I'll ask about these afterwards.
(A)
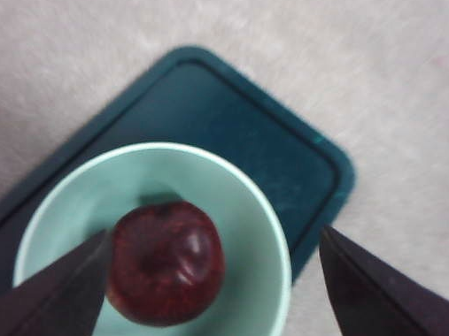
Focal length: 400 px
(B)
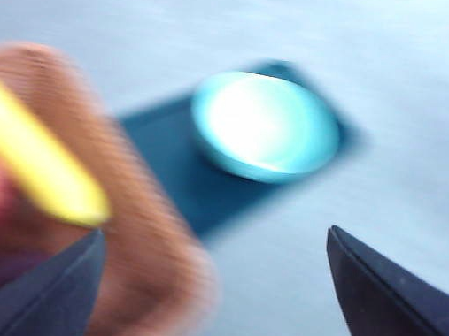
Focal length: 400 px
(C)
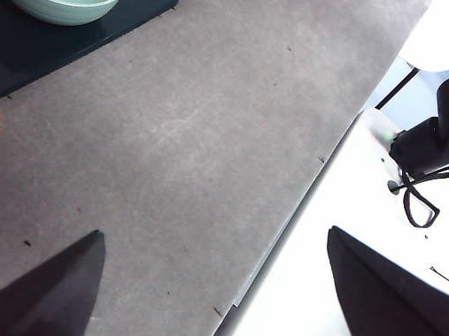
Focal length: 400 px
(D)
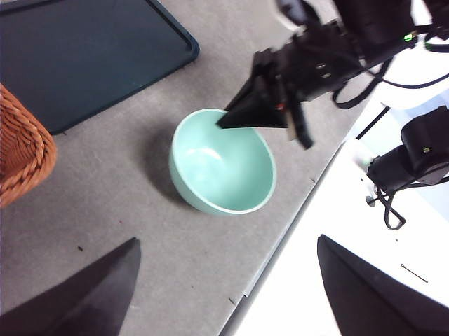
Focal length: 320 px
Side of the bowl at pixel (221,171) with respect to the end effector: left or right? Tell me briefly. The answer is left.
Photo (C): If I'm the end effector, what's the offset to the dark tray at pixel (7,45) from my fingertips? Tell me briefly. That's 0.182 m to the left, 0.028 m up and 0.252 m forward.
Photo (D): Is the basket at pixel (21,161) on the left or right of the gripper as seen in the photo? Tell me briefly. Left, that's it.
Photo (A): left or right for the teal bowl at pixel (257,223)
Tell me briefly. I'd say right.
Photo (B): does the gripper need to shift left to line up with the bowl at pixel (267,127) No.
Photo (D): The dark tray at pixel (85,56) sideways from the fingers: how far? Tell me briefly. Maybe 0.174 m to the left.
